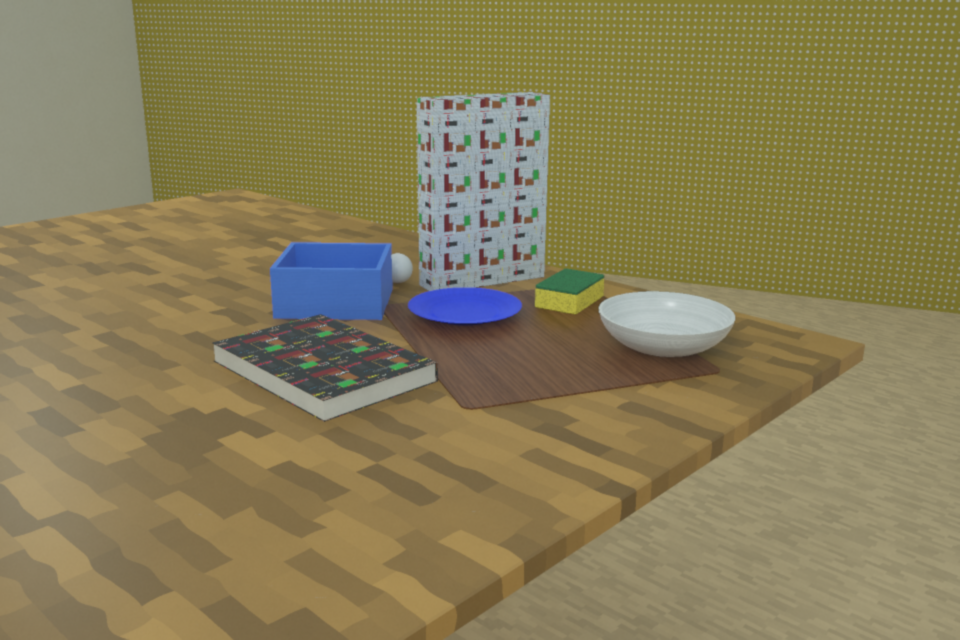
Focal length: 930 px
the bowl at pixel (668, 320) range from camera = 1.34 meters
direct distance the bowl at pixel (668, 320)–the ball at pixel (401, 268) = 0.45 meters
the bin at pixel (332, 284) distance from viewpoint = 1.37 meters
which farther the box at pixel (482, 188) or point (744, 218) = point (744, 218)
